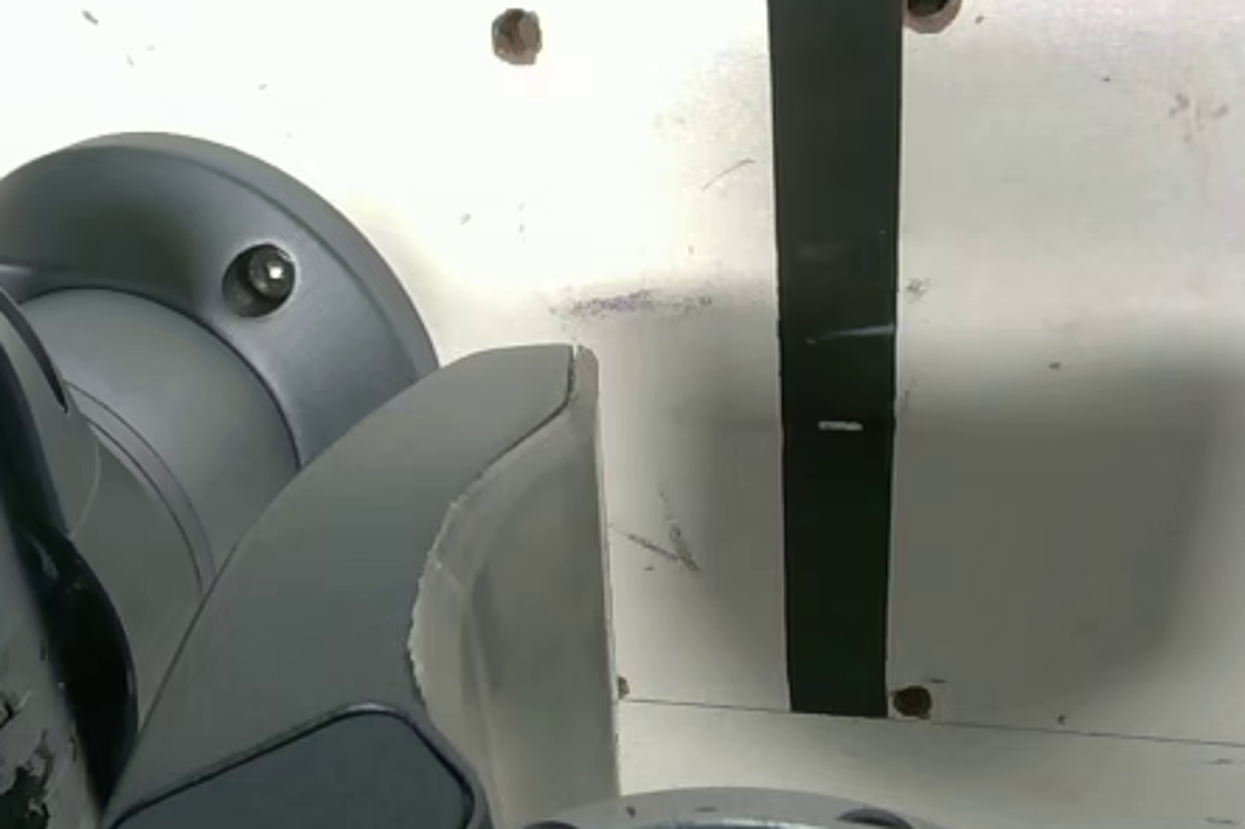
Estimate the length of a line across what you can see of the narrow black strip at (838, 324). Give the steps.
Real size ≈ 1.9 cm
Edge pixels: (779, 324), (892, 324)
Apparent size = 892 − 779 = 113 px
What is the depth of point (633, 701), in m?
0.242
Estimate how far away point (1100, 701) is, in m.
0.216
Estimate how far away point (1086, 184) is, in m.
0.170
